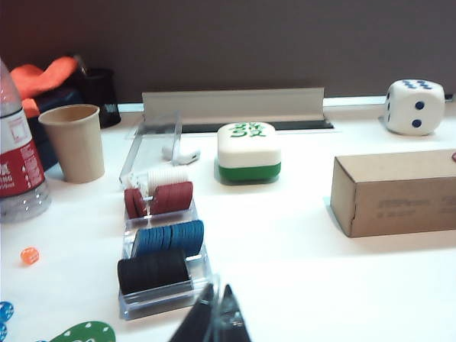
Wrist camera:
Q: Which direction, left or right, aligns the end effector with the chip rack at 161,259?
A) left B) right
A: A)
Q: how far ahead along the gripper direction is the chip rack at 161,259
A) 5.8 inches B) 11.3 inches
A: A)
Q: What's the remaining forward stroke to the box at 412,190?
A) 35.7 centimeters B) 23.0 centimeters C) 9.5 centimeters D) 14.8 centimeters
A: B)
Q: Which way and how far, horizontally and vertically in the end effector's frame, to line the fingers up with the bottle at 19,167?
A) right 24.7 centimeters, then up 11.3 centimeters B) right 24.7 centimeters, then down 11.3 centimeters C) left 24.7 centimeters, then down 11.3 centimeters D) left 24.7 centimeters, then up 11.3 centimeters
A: C)
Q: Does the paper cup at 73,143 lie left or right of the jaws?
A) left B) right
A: A)
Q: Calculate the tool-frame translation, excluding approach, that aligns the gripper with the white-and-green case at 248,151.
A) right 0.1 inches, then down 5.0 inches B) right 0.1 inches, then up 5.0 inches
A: A)
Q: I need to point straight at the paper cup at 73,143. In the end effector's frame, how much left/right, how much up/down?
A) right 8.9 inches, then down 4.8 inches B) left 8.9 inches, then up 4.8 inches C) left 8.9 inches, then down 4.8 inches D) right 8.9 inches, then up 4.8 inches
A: C)
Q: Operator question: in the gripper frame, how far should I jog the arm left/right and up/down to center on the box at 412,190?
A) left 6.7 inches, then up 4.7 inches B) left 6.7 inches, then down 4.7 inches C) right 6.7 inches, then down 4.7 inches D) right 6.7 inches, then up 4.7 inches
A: C)
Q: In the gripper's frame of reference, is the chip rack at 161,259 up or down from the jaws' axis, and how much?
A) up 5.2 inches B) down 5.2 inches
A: B)
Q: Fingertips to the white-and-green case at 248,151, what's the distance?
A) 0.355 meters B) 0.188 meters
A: A)
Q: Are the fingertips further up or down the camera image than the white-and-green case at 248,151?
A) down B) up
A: A)
